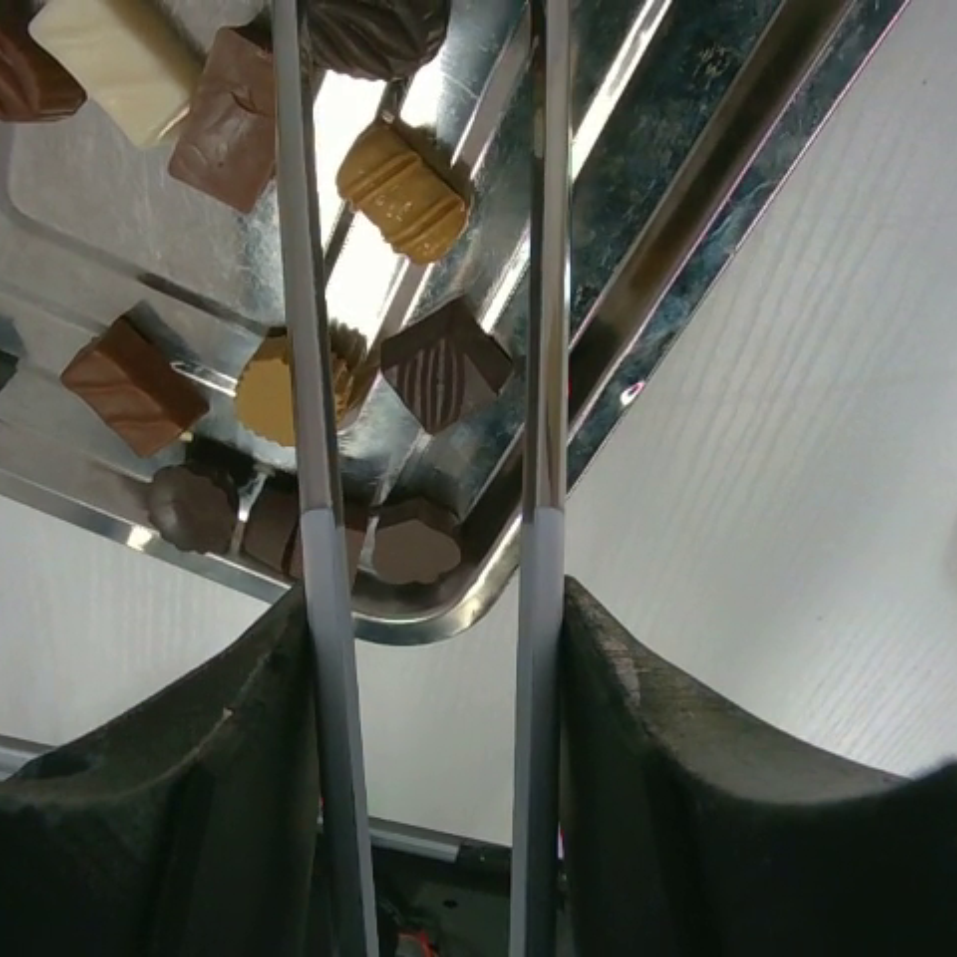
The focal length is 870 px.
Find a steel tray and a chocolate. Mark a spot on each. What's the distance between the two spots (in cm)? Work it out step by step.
Steel tray: pixel (22, 230), depth: about 22.7 cm
Chocolate: pixel (122, 377), depth: about 23.2 cm
Offset across the image: about 4.6 cm
Depth offset = 23.2 - 22.7 = 0.5 cm
Straight-line distance = sqrt(offset across the image^2 + depth offset^2) = sqrt(4.6^2 + 0.5^2) = 4.6 cm
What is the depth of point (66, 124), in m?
0.209
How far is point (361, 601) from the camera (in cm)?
27.9
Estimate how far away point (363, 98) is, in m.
0.199
